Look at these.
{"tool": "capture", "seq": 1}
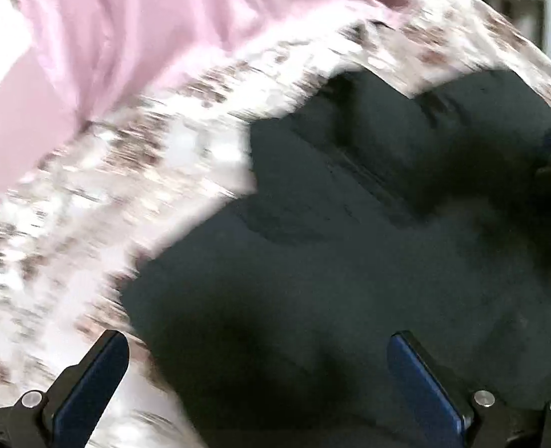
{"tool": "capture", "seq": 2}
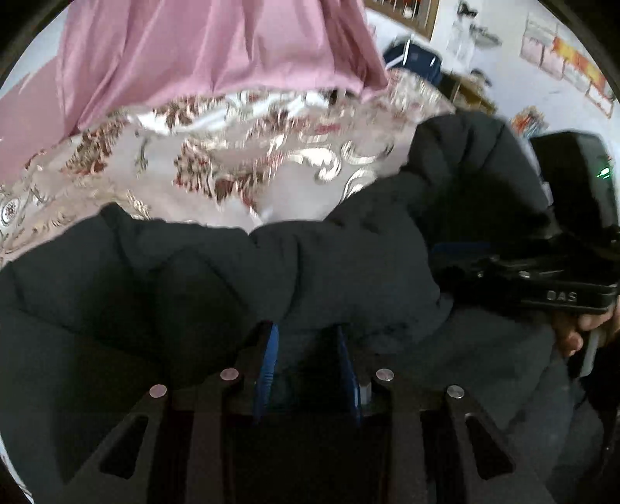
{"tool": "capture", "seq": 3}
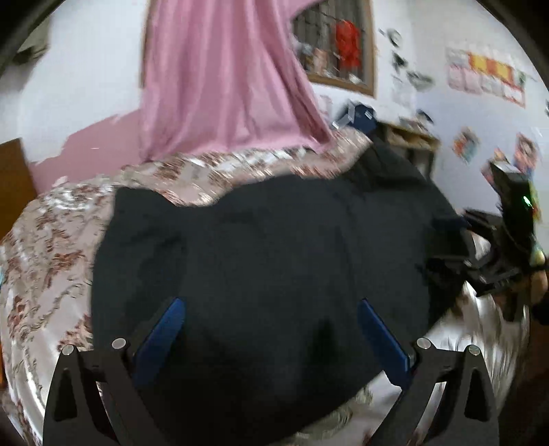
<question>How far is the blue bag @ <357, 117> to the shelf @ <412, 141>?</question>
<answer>~0.632 m</answer>
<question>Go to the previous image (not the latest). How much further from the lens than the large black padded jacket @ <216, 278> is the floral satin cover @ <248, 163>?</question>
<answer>~0.147 m</answer>
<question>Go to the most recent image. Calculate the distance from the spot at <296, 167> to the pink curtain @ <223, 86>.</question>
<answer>~0.792 m</answer>
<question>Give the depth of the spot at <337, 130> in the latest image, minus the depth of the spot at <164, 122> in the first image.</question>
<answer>0.695 m</answer>
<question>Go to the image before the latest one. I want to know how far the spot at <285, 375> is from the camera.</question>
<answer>~0.109 m</answer>
